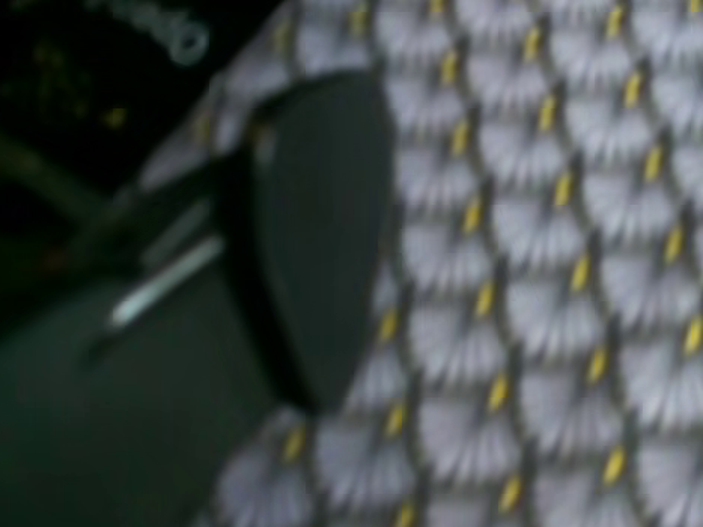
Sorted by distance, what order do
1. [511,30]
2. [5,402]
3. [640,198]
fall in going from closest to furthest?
1. [5,402]
2. [640,198]
3. [511,30]

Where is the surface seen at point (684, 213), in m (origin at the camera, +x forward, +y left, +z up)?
(0.230, -0.098, 0.014)

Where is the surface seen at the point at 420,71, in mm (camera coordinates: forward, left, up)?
(280, -23, 65)

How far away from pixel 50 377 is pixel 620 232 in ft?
0.632

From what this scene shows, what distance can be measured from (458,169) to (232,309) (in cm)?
18.3

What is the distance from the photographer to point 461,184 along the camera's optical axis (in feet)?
0.853

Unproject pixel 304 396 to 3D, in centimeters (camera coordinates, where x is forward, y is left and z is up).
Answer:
(9.3, 0.4, -1.4)

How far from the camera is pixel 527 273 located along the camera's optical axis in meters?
0.243

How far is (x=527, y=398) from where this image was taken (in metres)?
0.231

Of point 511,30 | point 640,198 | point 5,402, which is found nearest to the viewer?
point 5,402

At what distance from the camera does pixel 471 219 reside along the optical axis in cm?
25.5

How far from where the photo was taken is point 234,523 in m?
0.249

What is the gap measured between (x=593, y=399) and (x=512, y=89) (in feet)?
0.344

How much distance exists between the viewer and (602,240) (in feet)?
0.778

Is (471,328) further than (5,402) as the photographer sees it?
Yes

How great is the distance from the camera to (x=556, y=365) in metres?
0.231

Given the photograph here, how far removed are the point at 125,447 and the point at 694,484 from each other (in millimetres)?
173

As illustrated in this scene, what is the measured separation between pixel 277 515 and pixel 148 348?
17.7 cm

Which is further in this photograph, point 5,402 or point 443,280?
point 443,280

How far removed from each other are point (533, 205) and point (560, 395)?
0.059 m

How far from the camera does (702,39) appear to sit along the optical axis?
24.5 cm

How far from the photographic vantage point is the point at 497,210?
25.3 centimetres
